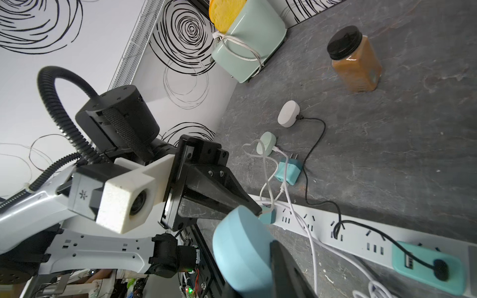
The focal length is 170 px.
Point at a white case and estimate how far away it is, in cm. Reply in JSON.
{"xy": [289, 117], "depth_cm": 42.7}
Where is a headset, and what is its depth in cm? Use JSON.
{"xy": [242, 252], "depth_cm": 7.2}
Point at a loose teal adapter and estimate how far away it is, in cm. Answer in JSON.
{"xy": [293, 174], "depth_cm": 33.8}
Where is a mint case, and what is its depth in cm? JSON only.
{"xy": [267, 141], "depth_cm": 42.6}
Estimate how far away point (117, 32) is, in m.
0.563
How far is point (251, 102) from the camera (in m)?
0.630
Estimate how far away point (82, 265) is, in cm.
33.9
